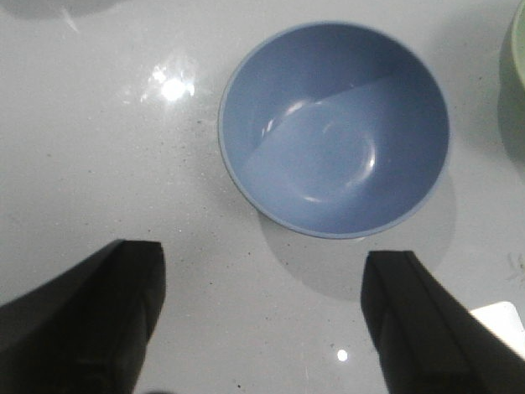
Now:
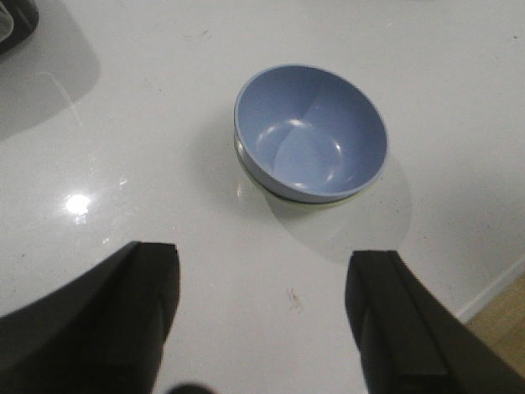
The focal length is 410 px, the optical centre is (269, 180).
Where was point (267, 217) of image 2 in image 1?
[502, 154]
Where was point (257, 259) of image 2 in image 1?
[479, 203]
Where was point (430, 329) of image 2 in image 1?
on the gripper
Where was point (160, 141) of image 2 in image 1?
[377, 21]
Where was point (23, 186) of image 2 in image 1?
[208, 40]
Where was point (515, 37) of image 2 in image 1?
out of view
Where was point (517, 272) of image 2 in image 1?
out of view
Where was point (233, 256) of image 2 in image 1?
[448, 191]
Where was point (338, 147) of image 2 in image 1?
out of view
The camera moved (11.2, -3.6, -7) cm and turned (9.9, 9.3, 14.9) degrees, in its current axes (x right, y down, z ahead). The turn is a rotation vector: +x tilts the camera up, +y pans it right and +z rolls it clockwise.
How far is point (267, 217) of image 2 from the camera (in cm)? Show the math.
Same point in image 1: (502, 154)
Lens distortion: small
Corrected for the turn = (502, 154) rotated by (-9.9, -9.3, -14.9) degrees = (416, 177)
Shift in x = 416 - 267 = 149 px
Pixels from centre = 416 - 269 = 147 px
Depth = (focal length * move right - pixels from centre * move ahead) / shift = (410 * 11.2 - 147 * (-7)) / 149 = (4592 - (-1029)) / 149 = 5621 / 149 = 37.7 cm
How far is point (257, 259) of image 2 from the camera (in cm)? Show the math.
Same point in image 1: (479, 203)
Lens distortion: small
Corrected for the turn = (479, 203) rotated by (-9.9, -9.3, -14.9) degrees = (411, 227)
Shift in x = 411 - 257 = 154 px
Pixels from centre = 411 - 269 = 142 px
Depth = (focal length * move right - pixels from centre * move ahead) / shift = (410 * 11.2 - 142 * (-7)) / 154 = (4592 - (-994)) / 154 = 5586 / 154 = 36.3 cm
